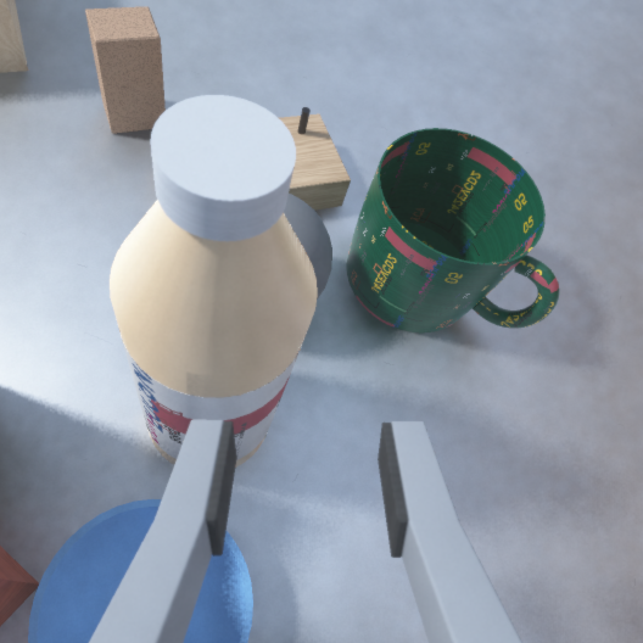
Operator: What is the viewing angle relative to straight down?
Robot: 31 degrees
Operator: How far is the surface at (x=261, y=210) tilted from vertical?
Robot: 0 degrees
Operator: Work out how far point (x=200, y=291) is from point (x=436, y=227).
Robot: 242 mm
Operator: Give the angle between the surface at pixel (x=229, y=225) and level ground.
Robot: 90 degrees
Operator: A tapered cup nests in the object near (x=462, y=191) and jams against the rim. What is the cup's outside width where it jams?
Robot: 84 mm
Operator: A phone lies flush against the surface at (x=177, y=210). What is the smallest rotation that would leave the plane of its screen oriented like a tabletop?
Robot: 90 degrees
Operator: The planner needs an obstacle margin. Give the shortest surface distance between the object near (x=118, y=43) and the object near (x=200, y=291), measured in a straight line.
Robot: 163 mm
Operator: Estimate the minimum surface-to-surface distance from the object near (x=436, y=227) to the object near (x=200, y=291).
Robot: 74 mm
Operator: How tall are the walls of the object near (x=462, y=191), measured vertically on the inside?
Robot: 70 mm
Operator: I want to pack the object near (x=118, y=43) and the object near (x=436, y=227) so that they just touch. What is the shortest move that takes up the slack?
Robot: 140 mm
